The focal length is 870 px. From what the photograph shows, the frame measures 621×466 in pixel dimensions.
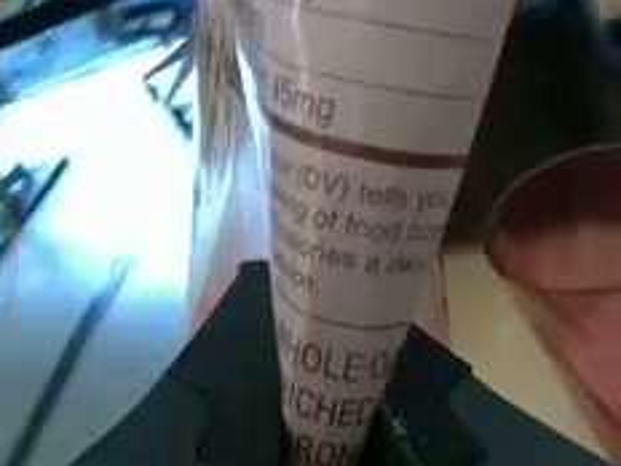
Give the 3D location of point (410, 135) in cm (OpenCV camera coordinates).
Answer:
(0.8, -0.8, 7.0)

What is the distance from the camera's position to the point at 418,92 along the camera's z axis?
0.225 feet

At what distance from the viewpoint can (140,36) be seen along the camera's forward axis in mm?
3189

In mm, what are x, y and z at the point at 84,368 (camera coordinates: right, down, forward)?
(-599, 355, 2268)

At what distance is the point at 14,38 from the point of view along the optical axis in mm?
2216

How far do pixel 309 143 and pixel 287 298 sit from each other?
0.048 feet

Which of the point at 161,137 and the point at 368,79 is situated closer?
the point at 368,79

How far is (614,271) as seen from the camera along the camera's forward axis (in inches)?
15.85

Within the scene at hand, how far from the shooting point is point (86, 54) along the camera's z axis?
3.953m

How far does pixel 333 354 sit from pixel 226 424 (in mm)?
14

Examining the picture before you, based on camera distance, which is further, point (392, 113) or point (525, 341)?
point (525, 341)

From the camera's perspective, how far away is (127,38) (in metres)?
3.206

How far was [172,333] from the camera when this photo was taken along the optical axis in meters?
2.216

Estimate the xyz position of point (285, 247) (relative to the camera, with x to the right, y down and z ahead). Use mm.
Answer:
(-2, 1, 76)

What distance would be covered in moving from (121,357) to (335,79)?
2.252 metres

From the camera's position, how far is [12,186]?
10.843 ft

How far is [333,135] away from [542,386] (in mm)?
469

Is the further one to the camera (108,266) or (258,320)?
(108,266)

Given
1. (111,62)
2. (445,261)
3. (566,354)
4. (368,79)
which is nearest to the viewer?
(368,79)

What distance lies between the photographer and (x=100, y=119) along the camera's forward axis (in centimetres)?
361.4

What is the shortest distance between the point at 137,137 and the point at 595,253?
9.973 ft

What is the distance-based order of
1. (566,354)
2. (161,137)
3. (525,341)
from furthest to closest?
(161,137)
(525,341)
(566,354)

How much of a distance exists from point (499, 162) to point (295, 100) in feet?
1.677
